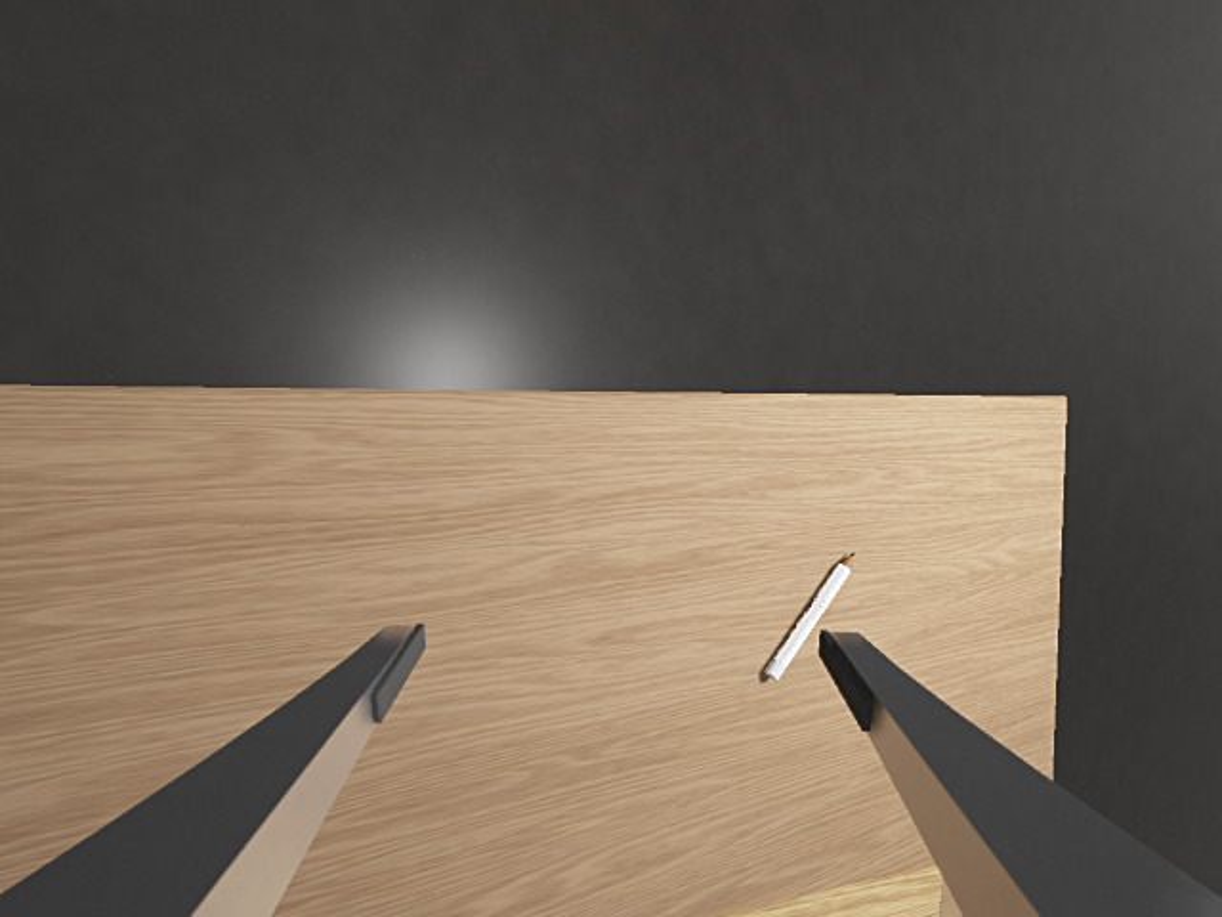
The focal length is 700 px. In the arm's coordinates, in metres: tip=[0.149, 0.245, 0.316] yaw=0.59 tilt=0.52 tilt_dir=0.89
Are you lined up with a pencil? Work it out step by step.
Pencil: at (808, 619)
Spot straight below the gripper: (403, 508)
Error right in the picture ~ 0.256 m
Error up in the picture ~ -0.085 m
Picture right, in the arm's axes = (cos(yaw), sin(yaw)) = (cos(0.59), sin(0.59)) = (0.831, 0.556)
Picture up, in the arm's axes = (-sin(yaw), cos(yaw)) = (-0.556, 0.831)
Move = error right * picture right + error up * picture up = 0.256 * (0.831, 0.556) + (-0.085) * (-0.556, 0.831) = (0.260, 0.072) m
Target = tip + move = (0.149, 0.245) + (0.260, 0.072) = (0.409, 0.317) m
Distance to move = sqrt(0.260**2 + 0.072**2) = 0.270 m
Lined up (within 0.02 m)? 0.270 >= 0.02, so no
